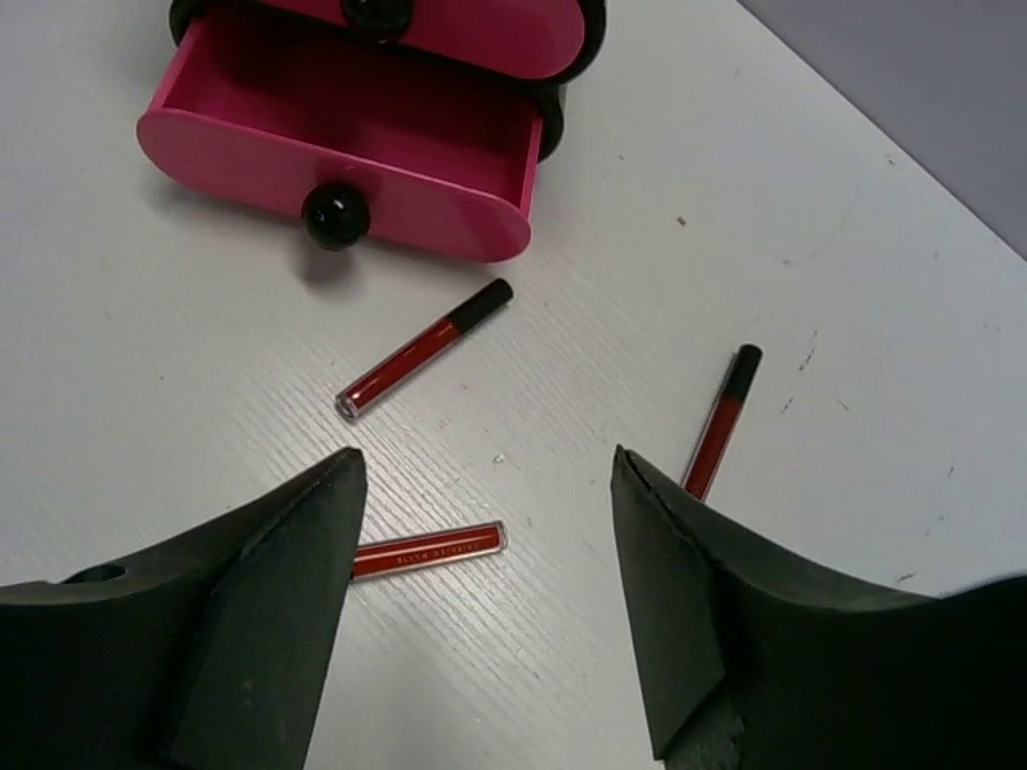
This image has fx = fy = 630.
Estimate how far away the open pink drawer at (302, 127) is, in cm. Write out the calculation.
True size ≈ 17.1 cm
Endpoints: (160, 84), (530, 198)
Size in pixels = √((530 - 160)² + (198 - 84)²) = 387 px
Depth = focal length · true size / size in pixels = 630 · 17.1 / 387 = 27.8 cm
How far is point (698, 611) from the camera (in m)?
0.083
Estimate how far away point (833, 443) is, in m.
0.349
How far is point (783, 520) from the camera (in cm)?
32.1
